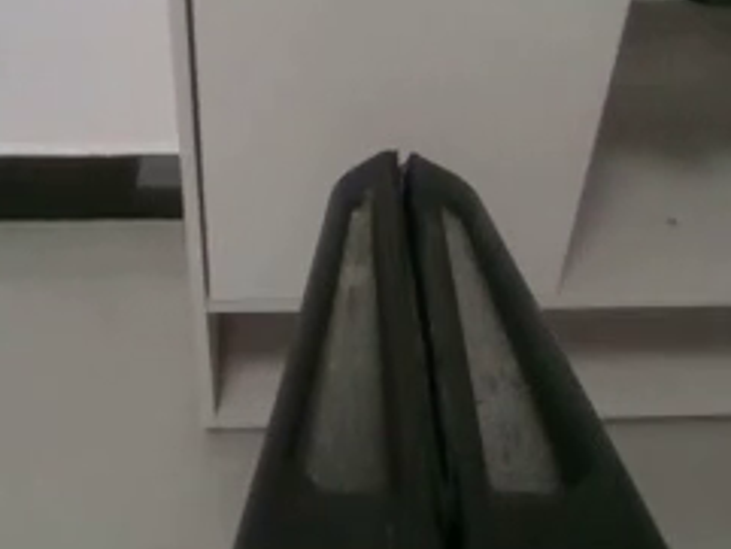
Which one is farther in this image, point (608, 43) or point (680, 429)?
point (680, 429)

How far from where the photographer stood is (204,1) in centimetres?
54.5

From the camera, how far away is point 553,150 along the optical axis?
0.66 metres

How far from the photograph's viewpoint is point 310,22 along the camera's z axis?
1.860ft

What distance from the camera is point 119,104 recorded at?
37.01 inches

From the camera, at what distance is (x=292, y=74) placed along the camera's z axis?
0.59 metres

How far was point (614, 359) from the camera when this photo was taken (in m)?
0.91

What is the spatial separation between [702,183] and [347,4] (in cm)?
45.6

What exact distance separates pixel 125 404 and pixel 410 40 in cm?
44.4

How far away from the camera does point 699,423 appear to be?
35.45 inches

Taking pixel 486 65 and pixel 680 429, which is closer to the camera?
pixel 486 65

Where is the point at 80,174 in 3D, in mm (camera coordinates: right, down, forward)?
(-290, -102, 978)

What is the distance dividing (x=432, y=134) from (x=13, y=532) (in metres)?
0.46

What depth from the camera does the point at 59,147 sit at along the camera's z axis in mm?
961

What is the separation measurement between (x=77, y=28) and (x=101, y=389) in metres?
0.33

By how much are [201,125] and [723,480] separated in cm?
55.0

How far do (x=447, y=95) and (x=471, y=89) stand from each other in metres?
0.02

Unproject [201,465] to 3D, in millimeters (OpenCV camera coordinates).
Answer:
(-139, 159, 825)

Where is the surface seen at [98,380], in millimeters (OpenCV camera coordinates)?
(-241, 94, 876)

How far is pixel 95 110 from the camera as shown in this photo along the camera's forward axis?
0.94m
